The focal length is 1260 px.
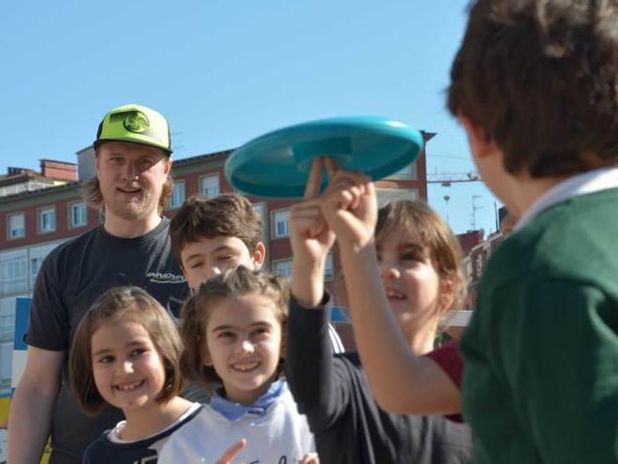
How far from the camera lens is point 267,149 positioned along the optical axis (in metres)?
2.55

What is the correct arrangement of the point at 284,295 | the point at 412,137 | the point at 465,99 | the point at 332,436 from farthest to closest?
the point at 284,295
the point at 332,436
the point at 412,137
the point at 465,99

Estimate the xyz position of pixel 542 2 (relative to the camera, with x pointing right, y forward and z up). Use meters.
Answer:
(0.38, 2.05, 0.37)

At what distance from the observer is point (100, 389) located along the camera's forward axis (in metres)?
4.60

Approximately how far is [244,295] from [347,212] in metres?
1.49

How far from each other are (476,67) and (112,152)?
353 centimetres

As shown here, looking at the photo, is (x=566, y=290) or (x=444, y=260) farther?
(x=444, y=260)

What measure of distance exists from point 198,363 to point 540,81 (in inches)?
92.8

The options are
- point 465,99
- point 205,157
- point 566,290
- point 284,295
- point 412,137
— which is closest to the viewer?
point 566,290

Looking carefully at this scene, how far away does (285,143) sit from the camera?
2507mm

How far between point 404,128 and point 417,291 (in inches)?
32.5

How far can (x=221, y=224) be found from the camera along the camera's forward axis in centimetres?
489

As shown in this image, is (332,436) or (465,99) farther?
(332,436)

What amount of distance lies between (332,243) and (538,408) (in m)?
0.92

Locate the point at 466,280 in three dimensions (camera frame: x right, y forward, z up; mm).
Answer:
(455, 3618, -140)

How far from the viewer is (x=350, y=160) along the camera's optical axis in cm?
260

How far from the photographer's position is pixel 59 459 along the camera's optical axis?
5258 mm

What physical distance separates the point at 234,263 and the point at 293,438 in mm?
1210

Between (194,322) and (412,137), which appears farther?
(194,322)

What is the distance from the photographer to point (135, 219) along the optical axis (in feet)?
17.5

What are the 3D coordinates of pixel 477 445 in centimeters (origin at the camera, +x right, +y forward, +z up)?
(28, 209, -35)

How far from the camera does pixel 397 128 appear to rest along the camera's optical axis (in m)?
2.52

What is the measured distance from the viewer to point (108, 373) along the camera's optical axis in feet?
15.0
